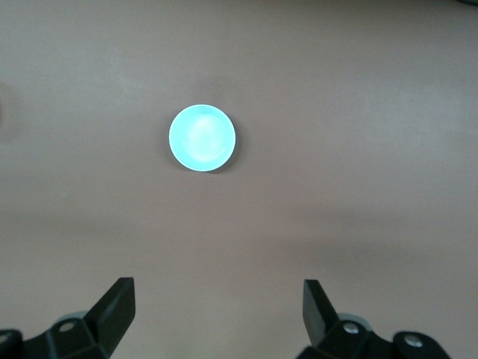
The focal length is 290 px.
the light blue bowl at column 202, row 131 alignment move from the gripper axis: left: 60 mm, up: 108 mm
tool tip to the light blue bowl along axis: 409 mm
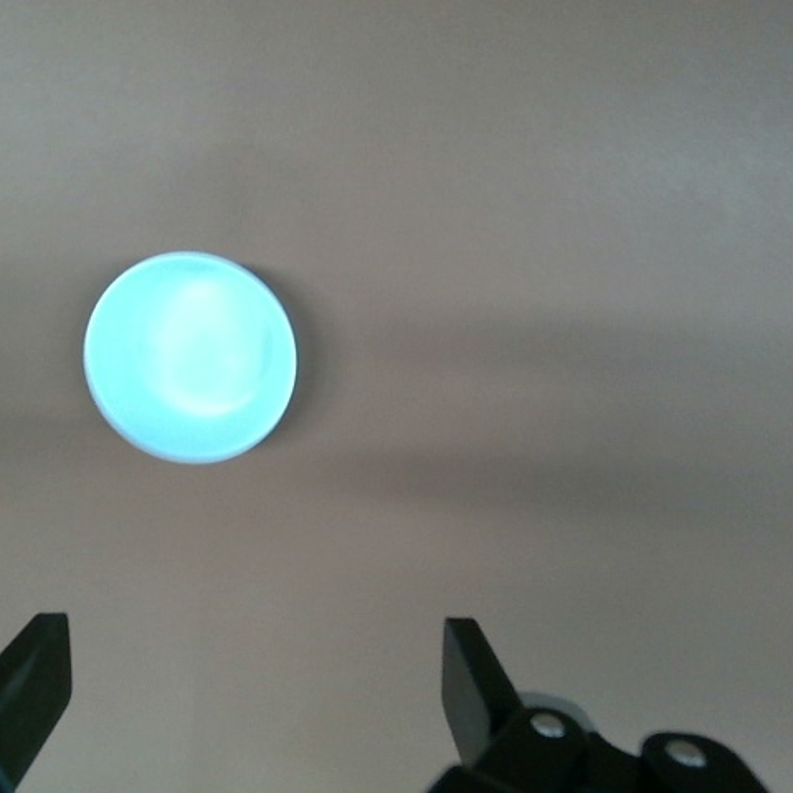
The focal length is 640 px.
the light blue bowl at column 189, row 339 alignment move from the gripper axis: left: 58 mm, up: 69 mm
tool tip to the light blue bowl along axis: 240 mm
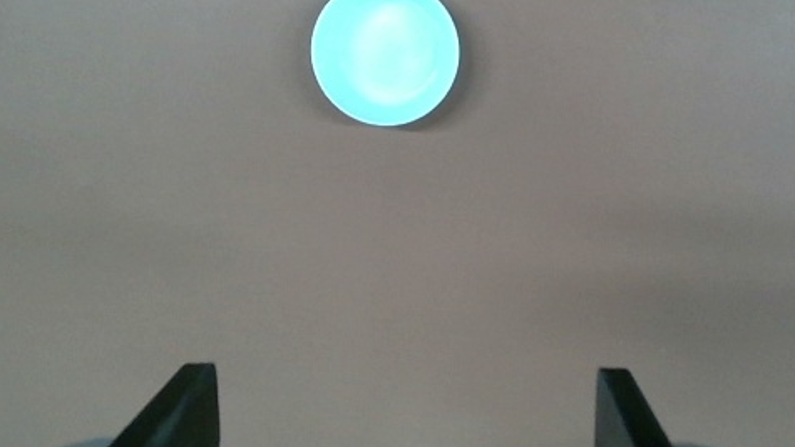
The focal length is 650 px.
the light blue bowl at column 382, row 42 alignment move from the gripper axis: left: 49 mm, up: 103 mm
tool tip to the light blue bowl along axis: 410 mm
